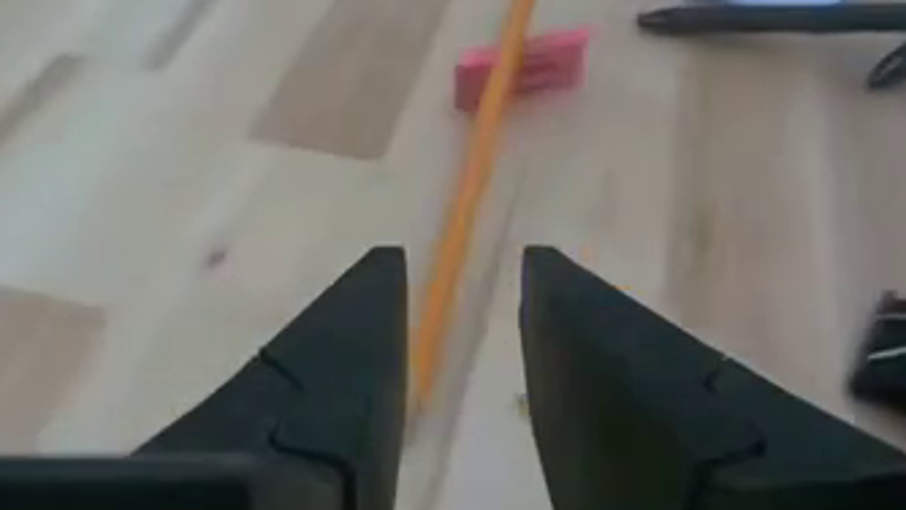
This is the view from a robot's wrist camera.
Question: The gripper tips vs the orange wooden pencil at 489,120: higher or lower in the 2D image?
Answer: lower

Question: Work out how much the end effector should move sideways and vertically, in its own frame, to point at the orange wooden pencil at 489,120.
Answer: 0.8 inches to the right, 1.3 inches down

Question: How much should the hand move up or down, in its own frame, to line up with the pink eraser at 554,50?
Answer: 0.9 inches down

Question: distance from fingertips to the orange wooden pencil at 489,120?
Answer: 6.0 inches

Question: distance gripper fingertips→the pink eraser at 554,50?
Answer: 7.6 inches

